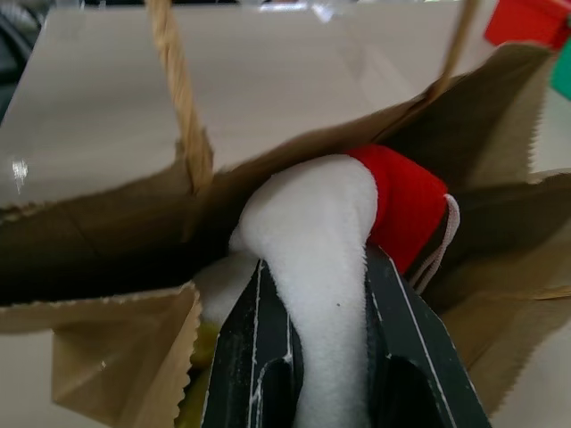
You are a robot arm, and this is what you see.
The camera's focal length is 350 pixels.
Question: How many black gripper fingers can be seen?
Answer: There are two black gripper fingers.

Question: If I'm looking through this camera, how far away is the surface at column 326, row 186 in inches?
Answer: ~3.0 inches

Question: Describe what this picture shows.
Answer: A black gripper holds a soft white and red item at the opening of a brown paper bag on a pale surface.

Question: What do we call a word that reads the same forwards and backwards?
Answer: It is called a palindrome.

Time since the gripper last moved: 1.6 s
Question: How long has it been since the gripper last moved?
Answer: 1.6 seconds

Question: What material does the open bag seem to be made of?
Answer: Brown paper

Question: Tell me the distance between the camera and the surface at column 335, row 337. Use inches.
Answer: ~2.4 inches

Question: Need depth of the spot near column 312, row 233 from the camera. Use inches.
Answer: ~2.7 inches

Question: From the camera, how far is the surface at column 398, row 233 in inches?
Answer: ~3.9 inches

